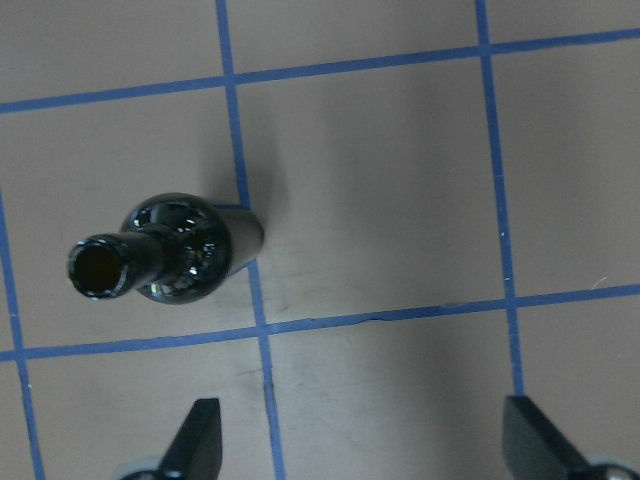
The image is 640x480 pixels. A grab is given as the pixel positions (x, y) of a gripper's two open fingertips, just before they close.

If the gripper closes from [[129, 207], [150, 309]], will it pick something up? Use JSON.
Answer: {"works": true}

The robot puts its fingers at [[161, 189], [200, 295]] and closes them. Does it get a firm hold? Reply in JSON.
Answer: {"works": false, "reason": "slips"}

